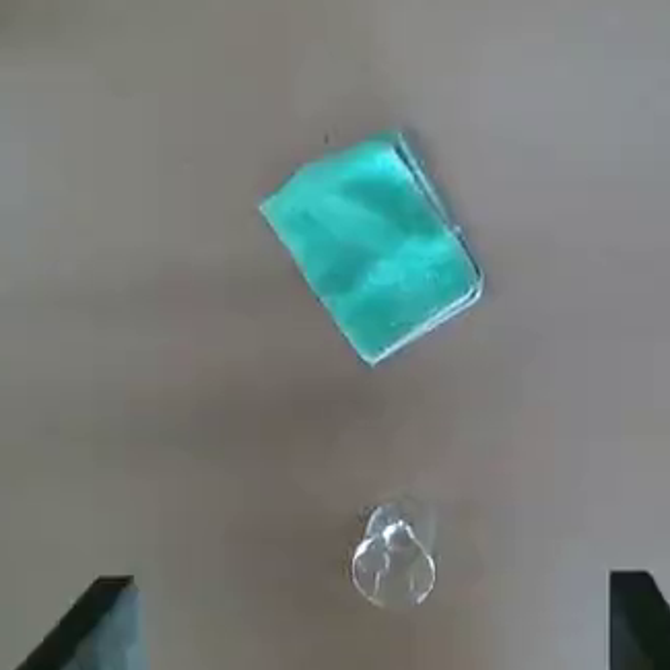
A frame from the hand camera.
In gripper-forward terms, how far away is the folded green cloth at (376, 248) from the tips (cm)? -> approx. 43.9 cm
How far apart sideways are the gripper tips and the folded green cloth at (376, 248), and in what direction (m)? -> 0.029 m to the left
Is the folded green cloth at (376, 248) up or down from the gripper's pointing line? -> up
